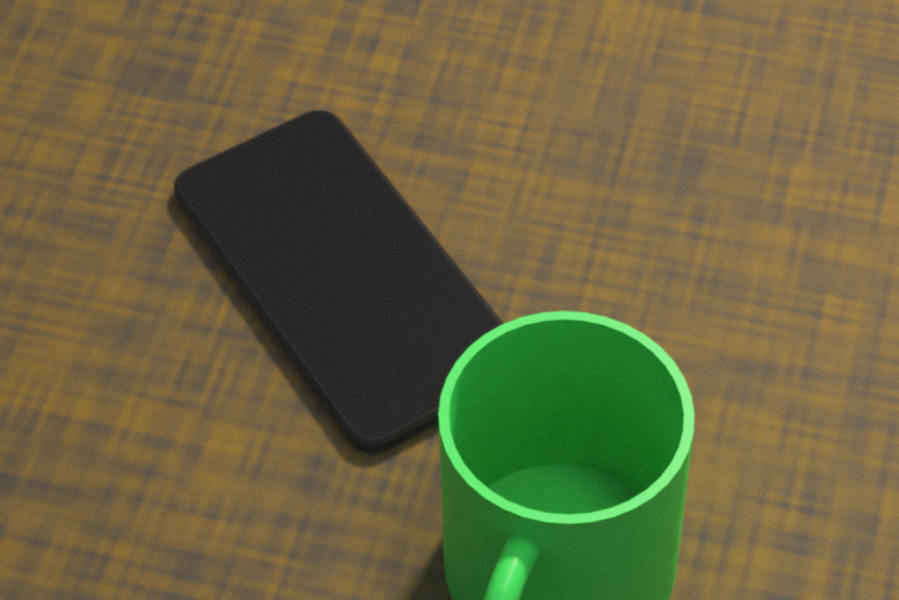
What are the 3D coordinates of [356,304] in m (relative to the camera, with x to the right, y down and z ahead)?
(-0.033, 0.002, 0.809)

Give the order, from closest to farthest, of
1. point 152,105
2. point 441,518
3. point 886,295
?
point 441,518
point 886,295
point 152,105

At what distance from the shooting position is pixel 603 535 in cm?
67.1

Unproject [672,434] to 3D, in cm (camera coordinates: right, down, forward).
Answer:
(6.9, 4.2, 71.1)

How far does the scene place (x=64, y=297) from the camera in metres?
0.824

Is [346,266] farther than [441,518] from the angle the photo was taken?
Yes

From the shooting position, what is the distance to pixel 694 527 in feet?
2.499

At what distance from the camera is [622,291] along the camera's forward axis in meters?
0.821

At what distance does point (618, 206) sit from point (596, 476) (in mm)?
120

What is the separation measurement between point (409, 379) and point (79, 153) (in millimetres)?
168

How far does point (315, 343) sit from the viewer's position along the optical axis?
0.799 meters

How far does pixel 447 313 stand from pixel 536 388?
80 millimetres

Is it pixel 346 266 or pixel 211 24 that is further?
pixel 211 24

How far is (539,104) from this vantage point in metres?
0.875

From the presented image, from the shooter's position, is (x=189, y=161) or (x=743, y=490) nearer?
(x=743, y=490)

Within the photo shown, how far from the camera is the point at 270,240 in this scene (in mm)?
827

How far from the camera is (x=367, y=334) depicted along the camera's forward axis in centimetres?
80.1

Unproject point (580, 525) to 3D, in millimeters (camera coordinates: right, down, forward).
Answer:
(38, 65, 664)

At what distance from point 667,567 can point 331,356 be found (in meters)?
0.148

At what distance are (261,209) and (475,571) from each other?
0.619 feet

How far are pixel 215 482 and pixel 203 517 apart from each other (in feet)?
0.047

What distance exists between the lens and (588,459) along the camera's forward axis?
76.7 centimetres

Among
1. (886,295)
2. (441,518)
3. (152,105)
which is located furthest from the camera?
(152,105)
